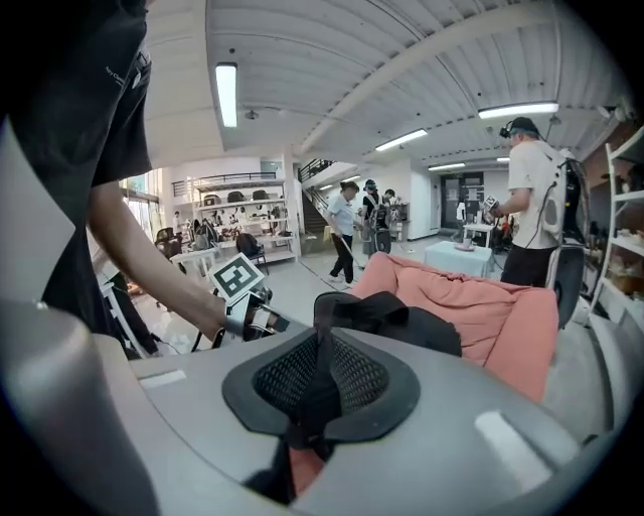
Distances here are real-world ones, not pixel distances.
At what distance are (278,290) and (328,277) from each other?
2.989ft

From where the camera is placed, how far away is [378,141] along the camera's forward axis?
3339 millimetres

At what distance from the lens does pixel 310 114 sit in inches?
85.15

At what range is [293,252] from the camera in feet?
12.616

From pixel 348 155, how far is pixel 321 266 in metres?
3.585

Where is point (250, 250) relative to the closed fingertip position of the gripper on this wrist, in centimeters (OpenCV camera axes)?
(-137.9, -11.2, 260.2)

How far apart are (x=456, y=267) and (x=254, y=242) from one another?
3115 millimetres

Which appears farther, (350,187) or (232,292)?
(350,187)

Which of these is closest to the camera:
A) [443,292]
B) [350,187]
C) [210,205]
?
[443,292]

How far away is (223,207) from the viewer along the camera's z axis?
275.9 cm

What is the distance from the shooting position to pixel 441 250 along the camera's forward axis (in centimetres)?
131.0

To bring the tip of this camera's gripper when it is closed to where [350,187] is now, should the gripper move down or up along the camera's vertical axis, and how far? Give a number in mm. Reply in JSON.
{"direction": "up", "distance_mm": 977}

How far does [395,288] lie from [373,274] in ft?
0.324

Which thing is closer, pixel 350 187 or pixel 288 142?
pixel 350 187

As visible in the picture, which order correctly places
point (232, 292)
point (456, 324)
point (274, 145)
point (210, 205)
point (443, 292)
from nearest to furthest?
point (232, 292)
point (456, 324)
point (443, 292)
point (210, 205)
point (274, 145)

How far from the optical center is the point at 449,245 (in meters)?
1.480

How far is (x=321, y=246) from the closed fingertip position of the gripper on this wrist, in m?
4.378

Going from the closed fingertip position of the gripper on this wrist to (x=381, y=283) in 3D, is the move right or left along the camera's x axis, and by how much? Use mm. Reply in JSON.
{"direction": "right", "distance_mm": 223}

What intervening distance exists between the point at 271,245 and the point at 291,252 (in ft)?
2.166

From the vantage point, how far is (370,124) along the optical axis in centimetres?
255.7

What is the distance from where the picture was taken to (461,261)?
3.573ft

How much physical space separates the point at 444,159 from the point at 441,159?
11.0cm

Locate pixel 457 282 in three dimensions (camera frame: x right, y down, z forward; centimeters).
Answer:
(41.4, 9.0, 37.5)

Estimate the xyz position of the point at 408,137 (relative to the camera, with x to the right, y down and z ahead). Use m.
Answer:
(1.643, -2.250, 2.295)

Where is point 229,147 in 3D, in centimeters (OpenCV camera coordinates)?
(-218.0, -247.3, 279.0)

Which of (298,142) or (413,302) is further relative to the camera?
(298,142)

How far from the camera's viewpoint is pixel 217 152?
8.916 ft
